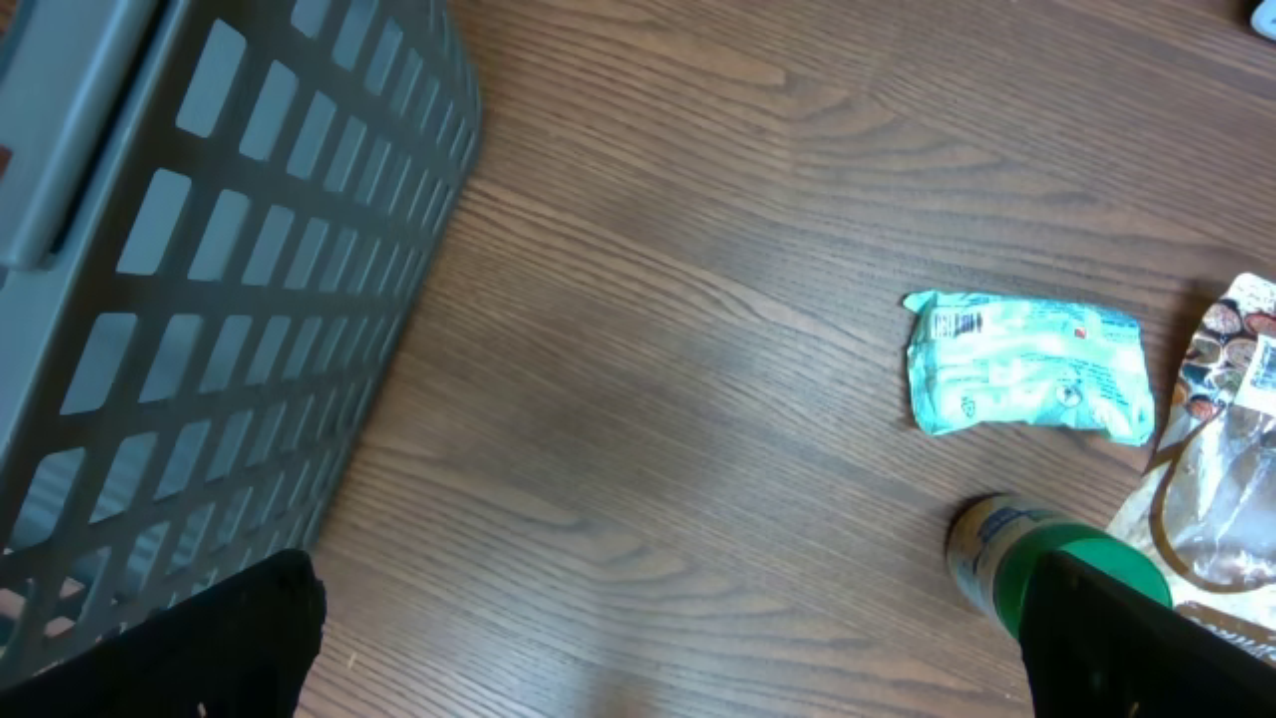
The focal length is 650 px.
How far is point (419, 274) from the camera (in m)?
0.352
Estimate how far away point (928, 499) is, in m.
0.373
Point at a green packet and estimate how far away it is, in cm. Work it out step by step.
Position in the image: (1025, 359)
Endpoints: (1025, 422), (1032, 299)
Apparent span = √((1032 - 1025)² + (422 - 299)²) = 123 px
Real span ≈ 6.6 cm
Depth = focal length · real span / apparent span = 650 · 6.6 / 123 = 34.9 cm
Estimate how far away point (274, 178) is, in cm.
18.6
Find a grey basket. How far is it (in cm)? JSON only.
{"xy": [206, 300], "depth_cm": 17.9}
